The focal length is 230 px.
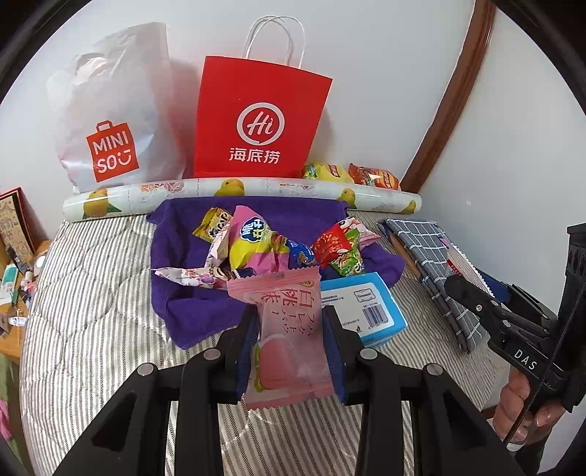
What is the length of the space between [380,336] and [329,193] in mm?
310

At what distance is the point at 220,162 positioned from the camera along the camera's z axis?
385 millimetres

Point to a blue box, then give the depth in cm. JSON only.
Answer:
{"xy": [370, 311], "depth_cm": 24.0}

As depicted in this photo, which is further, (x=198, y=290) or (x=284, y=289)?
(x=198, y=290)

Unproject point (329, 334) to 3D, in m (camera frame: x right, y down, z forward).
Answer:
(0.018, 0.036, 0.097)

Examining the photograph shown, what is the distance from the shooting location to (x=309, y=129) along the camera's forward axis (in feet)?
1.26

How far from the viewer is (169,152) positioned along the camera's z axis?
326mm

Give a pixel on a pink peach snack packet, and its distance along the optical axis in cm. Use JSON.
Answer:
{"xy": [289, 341], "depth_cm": 10.8}

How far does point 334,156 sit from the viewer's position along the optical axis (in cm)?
57.5

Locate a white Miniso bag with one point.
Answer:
(110,121)

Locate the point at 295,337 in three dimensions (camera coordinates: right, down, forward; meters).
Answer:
(0.003, 0.042, 0.109)

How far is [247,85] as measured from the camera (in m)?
0.28

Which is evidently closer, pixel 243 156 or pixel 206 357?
pixel 206 357

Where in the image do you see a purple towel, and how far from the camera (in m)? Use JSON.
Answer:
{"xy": [183, 293], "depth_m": 0.230}

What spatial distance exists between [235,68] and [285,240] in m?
0.29

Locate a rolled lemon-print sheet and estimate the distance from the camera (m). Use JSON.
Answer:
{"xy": [242, 190], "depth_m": 0.375}

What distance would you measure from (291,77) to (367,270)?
0.35m

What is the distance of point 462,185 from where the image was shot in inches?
20.93

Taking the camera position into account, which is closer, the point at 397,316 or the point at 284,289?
the point at 284,289

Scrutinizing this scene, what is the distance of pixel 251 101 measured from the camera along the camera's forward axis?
310 millimetres

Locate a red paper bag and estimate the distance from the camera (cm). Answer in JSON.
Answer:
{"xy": [256, 121], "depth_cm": 34.1}

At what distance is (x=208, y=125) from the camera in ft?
1.05

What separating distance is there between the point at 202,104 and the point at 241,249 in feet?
0.82
